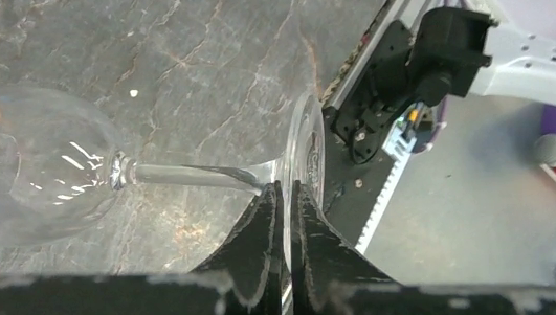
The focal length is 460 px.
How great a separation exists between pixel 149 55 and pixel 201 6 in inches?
3.14

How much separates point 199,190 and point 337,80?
0.712ft

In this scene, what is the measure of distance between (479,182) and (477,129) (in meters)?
0.079

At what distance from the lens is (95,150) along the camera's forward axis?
1.252 feet

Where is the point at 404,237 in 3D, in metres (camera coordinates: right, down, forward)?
(0.154, 0.096, 0.549)

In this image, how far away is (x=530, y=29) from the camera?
0.731 m

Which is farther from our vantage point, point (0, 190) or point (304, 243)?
point (0, 190)

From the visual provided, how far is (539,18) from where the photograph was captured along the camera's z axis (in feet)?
2.317

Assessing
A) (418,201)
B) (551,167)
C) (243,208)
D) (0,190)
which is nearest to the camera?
(0,190)

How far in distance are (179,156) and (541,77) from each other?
34.9 cm

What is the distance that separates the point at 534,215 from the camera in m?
0.699

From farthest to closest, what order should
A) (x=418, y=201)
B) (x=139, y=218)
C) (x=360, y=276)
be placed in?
(x=418, y=201) → (x=139, y=218) → (x=360, y=276)

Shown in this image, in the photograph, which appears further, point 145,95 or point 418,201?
point 418,201

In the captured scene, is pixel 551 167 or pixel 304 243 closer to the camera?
pixel 304 243

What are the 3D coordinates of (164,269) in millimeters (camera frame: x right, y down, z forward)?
(-97, 97, 400)

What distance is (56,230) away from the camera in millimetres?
360

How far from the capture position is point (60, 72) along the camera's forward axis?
377 millimetres

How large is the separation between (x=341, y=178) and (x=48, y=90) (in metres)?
0.303

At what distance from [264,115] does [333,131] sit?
0.089 m

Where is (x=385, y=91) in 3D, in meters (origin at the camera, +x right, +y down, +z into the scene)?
(0.127, -0.078, 0.528)

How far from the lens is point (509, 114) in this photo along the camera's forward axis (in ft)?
2.308

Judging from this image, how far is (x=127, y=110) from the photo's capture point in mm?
401

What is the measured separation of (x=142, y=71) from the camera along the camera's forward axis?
1.353 feet
